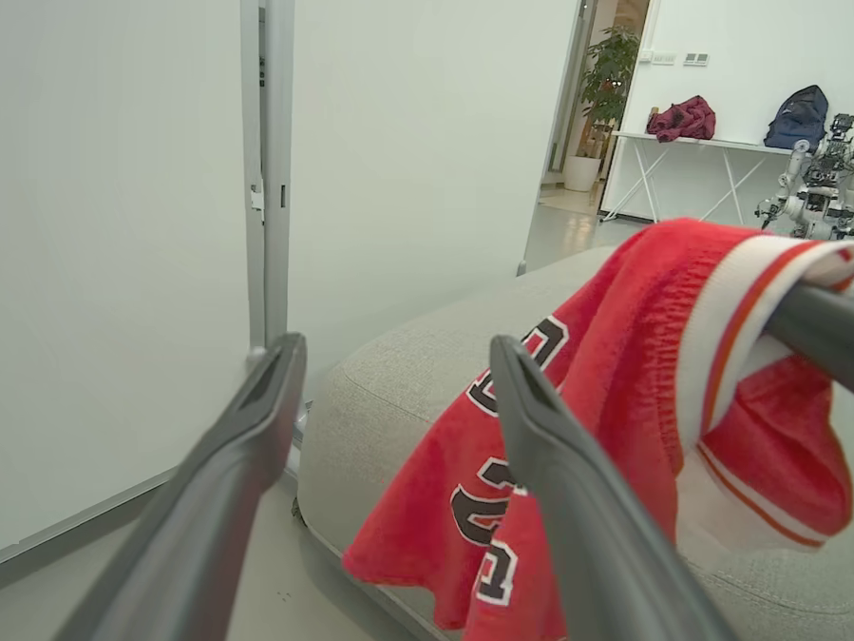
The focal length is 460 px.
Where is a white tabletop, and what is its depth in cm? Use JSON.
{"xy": [730, 145], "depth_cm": 312.6}
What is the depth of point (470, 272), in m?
1.275
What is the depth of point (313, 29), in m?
0.664
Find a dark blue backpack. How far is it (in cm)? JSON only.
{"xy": [800, 118], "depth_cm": 288.3}
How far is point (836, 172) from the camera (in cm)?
232.1
